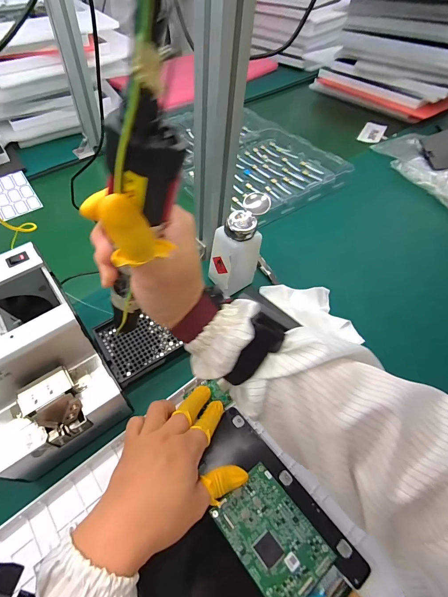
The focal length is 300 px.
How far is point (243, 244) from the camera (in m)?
0.39
